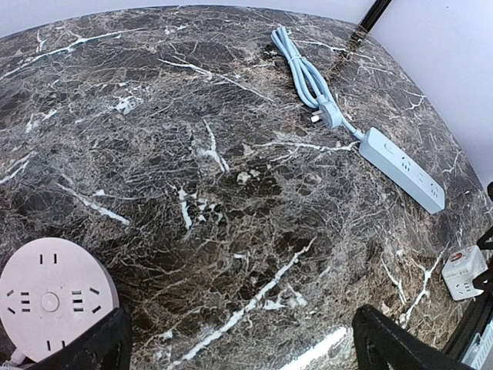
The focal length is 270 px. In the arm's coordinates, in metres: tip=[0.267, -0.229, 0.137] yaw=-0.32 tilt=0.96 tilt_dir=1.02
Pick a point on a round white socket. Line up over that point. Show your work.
Round white socket: at (50, 297)
Spot straight below the gripper: (198, 321)
Offset right in the image ≈ -0.117 m
Offset up in the image ≈ 0.003 m
Image right, in the arm's axes = (cos(yaw), sin(yaw)) = (cos(-0.32), sin(-0.32)) = (0.949, -0.315)
Image up, in the arm's axes = (-sin(yaw), cos(yaw)) = (0.315, 0.949)
Move = offset right × image right + offset up × image up = -0.117 × (0.949, -0.315) + 0.003 × (0.315, 0.949) = (-0.110, 0.040) m
New position = tip + move = (0.267, -0.229) + (-0.110, 0.040) = (0.157, -0.189) m
Distance to move = √((-0.110)² + 0.040²) = 0.117 m
Lined up to begin with (within 0.02 m)? 0.117 ≥ 0.02, so no
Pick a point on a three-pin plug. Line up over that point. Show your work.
Three-pin plug: at (333, 117)
Spot straight below the gripper: (198, 321)
Offset right in the image ≈ 0.153 m
Offset up in the image ≈ 0.236 m
Image right, in the arm's axes = (cos(yaw), sin(yaw)) = (cos(-0.32), sin(-0.32)) = (0.949, -0.315)
Image up, in the arm's axes = (-sin(yaw), cos(yaw)) = (0.315, 0.949)
Move = offset right × image right + offset up × image up = 0.153 × (0.949, -0.315) + 0.236 × (0.315, 0.949) = (0.220, 0.176) m
New position = tip + move = (0.267, -0.229) + (0.220, 0.176) = (0.487, -0.053) m
Distance to move = √(0.220² + 0.176²) = 0.282 m
Lined up to begin with (within 0.02 m)? 0.282 ≥ 0.02, so no
